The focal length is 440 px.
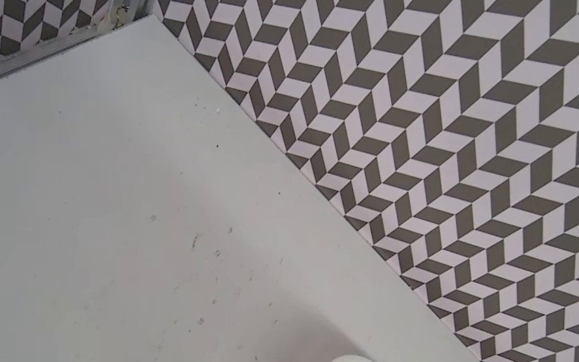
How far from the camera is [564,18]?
41.4 centimetres

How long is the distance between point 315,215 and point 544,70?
22.9 cm

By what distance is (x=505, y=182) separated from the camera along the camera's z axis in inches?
18.83

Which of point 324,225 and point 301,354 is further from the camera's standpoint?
point 324,225

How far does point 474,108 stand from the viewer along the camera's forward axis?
0.462m

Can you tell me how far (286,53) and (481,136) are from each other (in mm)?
203

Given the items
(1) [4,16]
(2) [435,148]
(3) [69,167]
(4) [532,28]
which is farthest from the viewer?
(2) [435,148]

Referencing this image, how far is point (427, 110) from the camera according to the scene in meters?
0.475

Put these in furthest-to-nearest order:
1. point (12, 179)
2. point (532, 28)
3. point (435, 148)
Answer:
1. point (435, 148)
2. point (532, 28)
3. point (12, 179)

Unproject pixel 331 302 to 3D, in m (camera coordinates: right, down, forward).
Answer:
(0.044, 0.121, 0.462)

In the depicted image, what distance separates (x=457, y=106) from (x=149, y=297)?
1.075 feet

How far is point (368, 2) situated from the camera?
455 millimetres

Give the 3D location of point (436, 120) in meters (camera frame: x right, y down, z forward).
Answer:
(0.136, -0.048, 0.476)

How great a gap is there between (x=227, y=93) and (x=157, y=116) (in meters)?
0.108

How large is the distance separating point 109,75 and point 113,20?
0.351 ft

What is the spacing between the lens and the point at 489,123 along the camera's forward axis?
0.462 meters

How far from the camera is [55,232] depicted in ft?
1.010

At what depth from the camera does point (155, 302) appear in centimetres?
32.7

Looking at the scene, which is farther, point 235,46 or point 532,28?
point 235,46

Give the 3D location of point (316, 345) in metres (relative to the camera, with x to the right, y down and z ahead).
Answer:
(0.026, 0.148, 0.410)

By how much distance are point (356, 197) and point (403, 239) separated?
7.1 cm

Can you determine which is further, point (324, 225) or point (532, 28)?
point (324, 225)

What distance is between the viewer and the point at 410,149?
494mm
